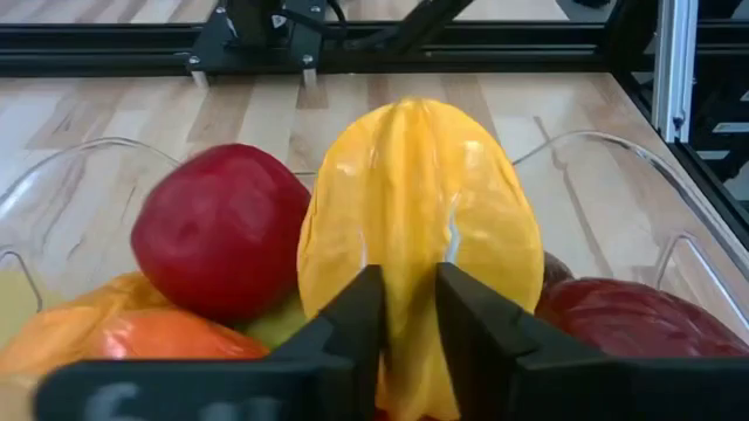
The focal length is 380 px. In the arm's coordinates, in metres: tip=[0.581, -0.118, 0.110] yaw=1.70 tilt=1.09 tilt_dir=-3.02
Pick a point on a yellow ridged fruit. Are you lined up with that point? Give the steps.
Yellow ridged fruit: at (418, 222)
Going straight down, the gripper lands at: (412, 280)
Offset right in the image ≈ 0.001 m
Offset up in the image ≈ 0.005 m
Image right, in the arm's axes = (cos(yaw), sin(yaw)) = (cos(1.70), sin(1.70)) = (-0.129, 0.992)
Image up, in the arm's axes = (-sin(yaw), cos(yaw)) = (-0.992, -0.129)
Move = offset right × image right + offset up × image up = 0.001 × (-0.129, 0.992) + 0.005 × (-0.992, -0.129) = (-0.005, 0.000) m
New position = tip + move = (0.581, -0.118) + (-0.005, 0.000) = (0.576, -0.118) m
Distance to move = √((-0.005)² + 0.000²) = 0.005 m
Lined up (within 0.02 m)? 0.005 < 0.02, so yes
